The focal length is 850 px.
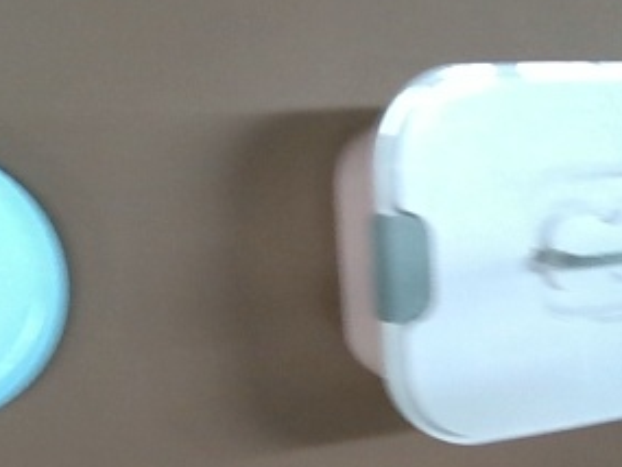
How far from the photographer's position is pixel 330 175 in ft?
2.168

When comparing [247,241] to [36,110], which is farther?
[247,241]

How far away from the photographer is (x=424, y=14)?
0.686 meters

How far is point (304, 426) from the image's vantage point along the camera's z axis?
655 millimetres

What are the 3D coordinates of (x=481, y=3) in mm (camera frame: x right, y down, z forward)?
(137, -182, 703)

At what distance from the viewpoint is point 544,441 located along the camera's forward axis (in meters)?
0.729

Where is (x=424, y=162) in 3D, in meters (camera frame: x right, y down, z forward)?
(0.069, -0.041, 0.517)

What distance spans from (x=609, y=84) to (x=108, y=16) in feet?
1.120

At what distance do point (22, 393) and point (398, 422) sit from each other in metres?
0.291

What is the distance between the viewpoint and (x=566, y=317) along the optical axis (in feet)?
1.817

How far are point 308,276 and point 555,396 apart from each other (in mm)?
209

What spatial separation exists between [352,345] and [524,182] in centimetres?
19.1

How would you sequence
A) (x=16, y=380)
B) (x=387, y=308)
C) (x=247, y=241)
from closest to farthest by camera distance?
(x=387, y=308) → (x=16, y=380) → (x=247, y=241)

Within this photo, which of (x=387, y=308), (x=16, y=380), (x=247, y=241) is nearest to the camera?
(x=387, y=308)

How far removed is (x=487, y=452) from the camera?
0.710m

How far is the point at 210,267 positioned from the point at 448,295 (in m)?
0.193

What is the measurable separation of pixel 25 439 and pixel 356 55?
37.3 cm

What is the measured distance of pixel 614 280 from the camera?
56.6 cm

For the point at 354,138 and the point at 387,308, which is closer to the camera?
the point at 387,308

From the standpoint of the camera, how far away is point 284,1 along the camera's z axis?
64.9 cm

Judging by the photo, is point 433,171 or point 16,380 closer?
point 433,171

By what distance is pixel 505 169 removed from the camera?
53.7 cm

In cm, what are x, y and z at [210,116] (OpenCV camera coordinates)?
(-7.2, -8.2, 63.1)
